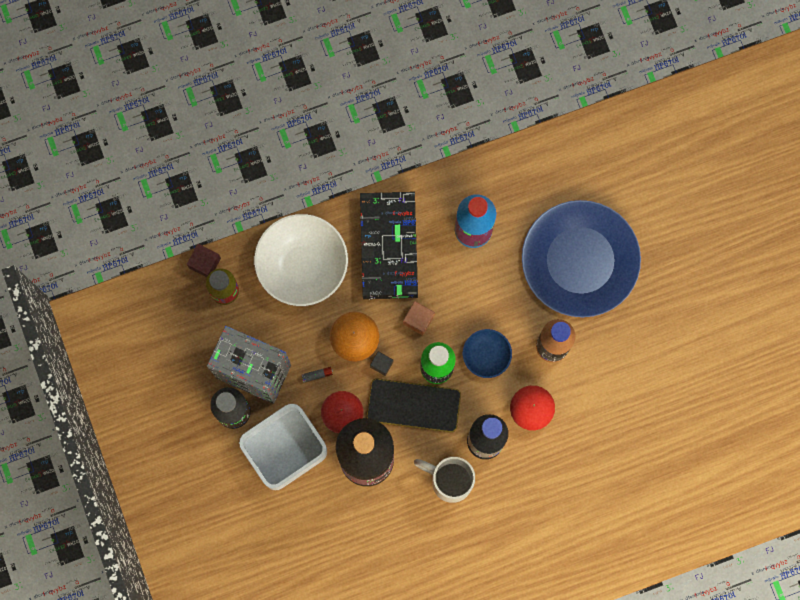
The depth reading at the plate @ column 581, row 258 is 10.4 feet.
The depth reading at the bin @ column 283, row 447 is 10.3 feet.
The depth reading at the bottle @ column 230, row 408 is 9.8 feet.
